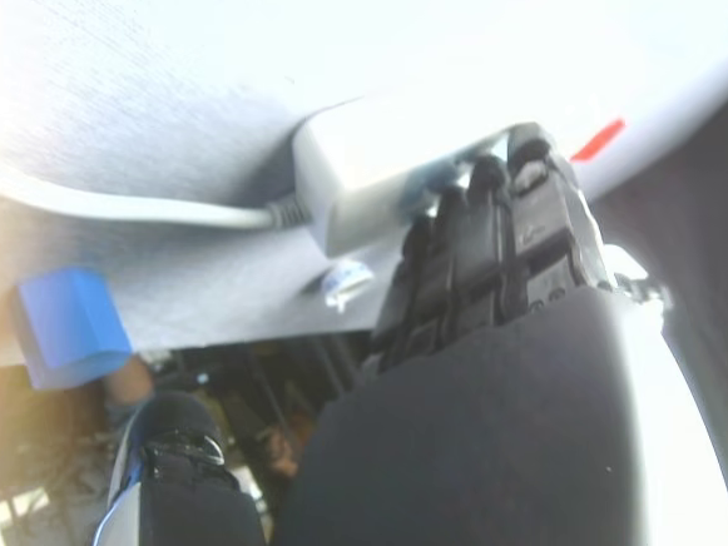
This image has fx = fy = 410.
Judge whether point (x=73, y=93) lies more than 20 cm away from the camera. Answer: Nope.
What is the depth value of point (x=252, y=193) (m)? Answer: Measured from the camera, point (x=252, y=193) is 0.186 m away.
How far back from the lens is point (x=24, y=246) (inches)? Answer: The estimated depth of point (x=24, y=246) from the camera is 5.9 in.
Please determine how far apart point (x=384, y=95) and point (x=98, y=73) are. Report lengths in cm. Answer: The segment joining point (x=384, y=95) and point (x=98, y=73) has a length of 9.7 cm.
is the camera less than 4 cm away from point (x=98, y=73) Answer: Nope.
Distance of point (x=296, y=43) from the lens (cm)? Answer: In camera coordinates, point (x=296, y=43) has a depth of 12.7 cm.
